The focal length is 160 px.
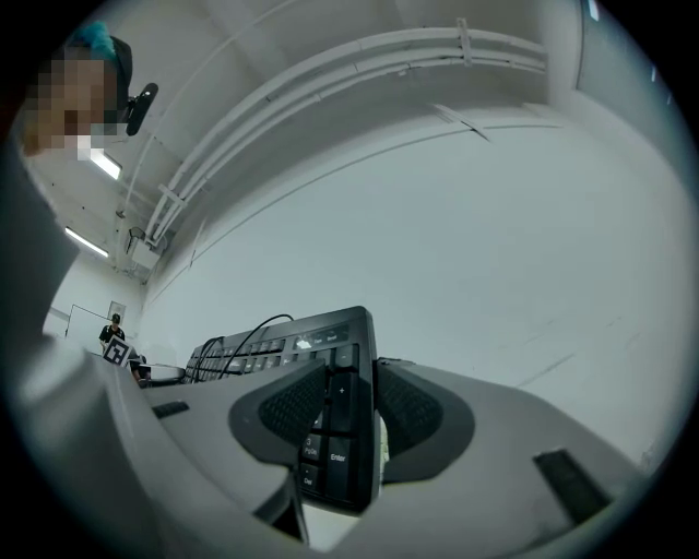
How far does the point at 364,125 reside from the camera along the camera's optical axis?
3.747ft

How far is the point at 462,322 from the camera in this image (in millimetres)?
378

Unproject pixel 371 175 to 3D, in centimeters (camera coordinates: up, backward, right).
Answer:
(50.6, -74.0, 10.8)

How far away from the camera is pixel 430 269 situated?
0.465 meters

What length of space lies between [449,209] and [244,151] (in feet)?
5.819

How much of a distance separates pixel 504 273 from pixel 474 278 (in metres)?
0.096

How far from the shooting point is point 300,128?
125.0 cm

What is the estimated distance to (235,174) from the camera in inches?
58.51

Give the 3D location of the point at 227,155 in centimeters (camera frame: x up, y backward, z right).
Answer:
(108.4, -106.7, -109.1)

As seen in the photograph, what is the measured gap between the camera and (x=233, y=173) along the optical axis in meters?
1.468

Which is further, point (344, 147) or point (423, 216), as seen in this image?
point (344, 147)

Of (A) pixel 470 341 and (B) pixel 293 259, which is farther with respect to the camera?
(B) pixel 293 259

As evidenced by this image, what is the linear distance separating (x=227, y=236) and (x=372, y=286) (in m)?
1.249

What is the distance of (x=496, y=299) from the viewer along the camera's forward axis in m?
0.361

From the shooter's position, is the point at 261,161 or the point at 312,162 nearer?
the point at 312,162

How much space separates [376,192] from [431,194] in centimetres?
23.8

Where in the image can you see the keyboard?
[334, 419]

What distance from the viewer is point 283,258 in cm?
73.0
